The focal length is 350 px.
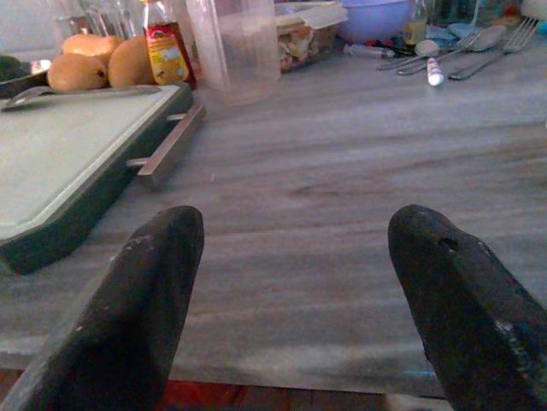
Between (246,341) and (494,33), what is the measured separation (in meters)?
0.524

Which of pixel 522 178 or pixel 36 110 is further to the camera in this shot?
pixel 36 110

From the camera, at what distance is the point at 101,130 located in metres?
0.307

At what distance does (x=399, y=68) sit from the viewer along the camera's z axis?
42.6 centimetres

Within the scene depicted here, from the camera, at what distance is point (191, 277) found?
9.5 centimetres

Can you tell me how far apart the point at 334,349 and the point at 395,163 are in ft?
0.489

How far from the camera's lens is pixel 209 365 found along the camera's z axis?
0.135m

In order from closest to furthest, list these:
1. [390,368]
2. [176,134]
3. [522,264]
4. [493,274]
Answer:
1. [493,274]
2. [390,368]
3. [522,264]
4. [176,134]

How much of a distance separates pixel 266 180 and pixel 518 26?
1.750ft

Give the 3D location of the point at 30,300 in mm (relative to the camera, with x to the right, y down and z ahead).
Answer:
(-123, 48, 174)

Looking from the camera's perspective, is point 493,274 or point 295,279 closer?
point 493,274

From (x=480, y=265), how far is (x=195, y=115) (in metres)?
0.300

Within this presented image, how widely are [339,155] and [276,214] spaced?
8.2 centimetres

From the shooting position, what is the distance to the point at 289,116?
0.336 m

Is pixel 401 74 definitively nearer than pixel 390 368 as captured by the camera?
No

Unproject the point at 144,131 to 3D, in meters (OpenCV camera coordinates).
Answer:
(-0.111, -0.062, 0.294)

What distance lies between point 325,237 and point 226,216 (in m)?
0.063

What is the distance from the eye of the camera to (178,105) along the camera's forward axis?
0.365 meters

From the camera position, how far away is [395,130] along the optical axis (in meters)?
0.285

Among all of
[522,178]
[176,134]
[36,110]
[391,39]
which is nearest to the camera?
[522,178]

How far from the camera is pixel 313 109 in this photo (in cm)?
34.6

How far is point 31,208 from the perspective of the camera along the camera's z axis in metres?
0.208

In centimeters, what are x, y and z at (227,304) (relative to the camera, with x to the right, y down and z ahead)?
(-2.2, 4.5, 15.8)
